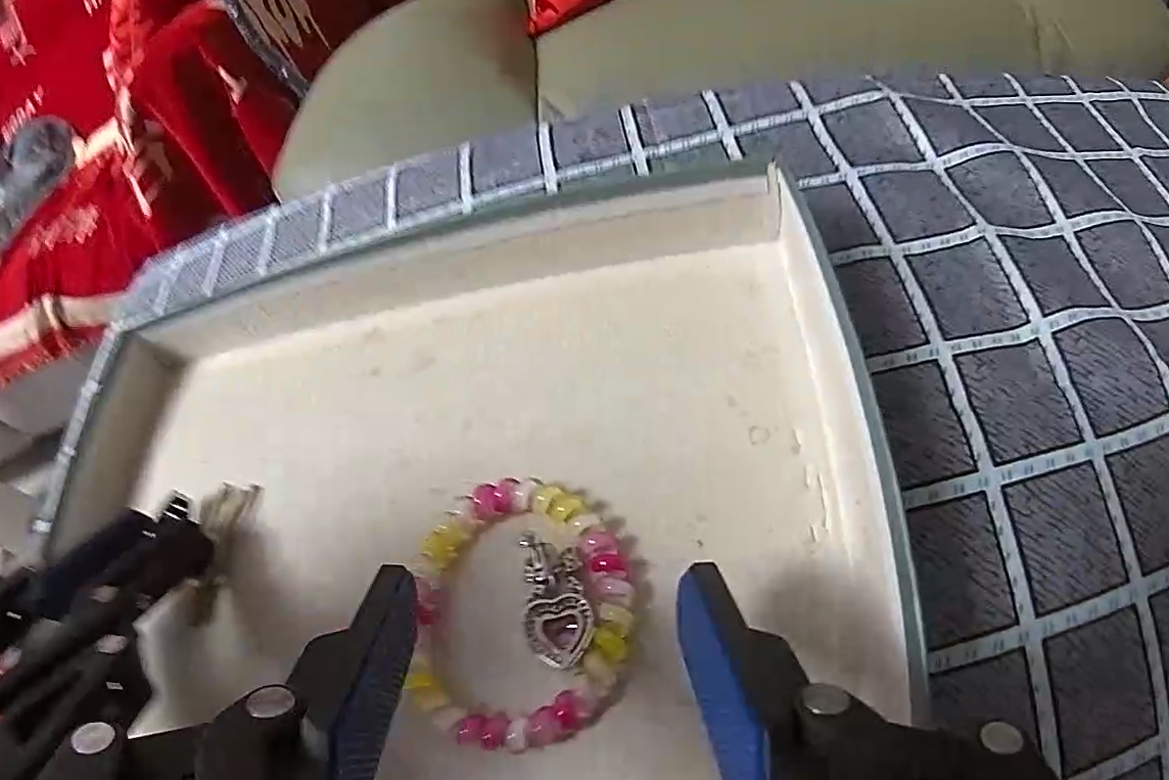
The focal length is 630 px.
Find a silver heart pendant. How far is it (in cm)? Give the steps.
Position in the image: (558, 627)
Edges: (560, 595), (560, 669)
Span in pixels = 669 − 595 = 74 px
Real span ≈ 1.9 cm
Distance from the camera = focal length × real span ÷ span in pixels = 630 × 1.9 ÷ 74 = 16.2 cm
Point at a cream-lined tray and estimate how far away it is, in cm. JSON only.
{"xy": [654, 350], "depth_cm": 19.0}
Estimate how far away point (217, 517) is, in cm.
20.9
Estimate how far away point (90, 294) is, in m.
0.77
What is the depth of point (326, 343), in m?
0.24
